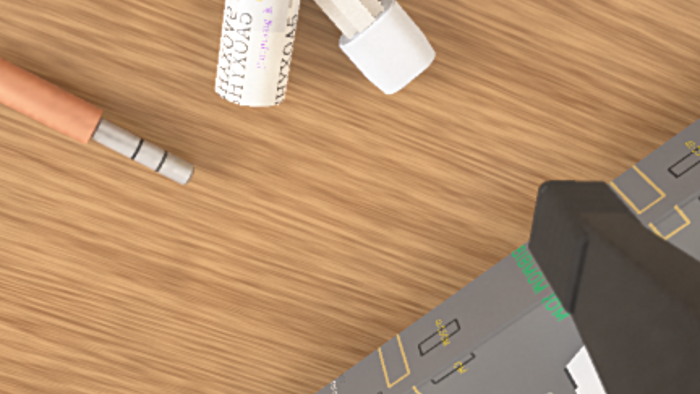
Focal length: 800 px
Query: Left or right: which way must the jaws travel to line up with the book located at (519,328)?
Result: right
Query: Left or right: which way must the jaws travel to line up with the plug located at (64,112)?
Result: left
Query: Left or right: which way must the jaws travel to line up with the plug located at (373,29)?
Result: right
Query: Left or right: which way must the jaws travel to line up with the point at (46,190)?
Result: left
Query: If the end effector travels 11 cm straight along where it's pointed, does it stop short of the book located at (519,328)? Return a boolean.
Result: false
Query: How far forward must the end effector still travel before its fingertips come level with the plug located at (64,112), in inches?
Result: 3.9 in
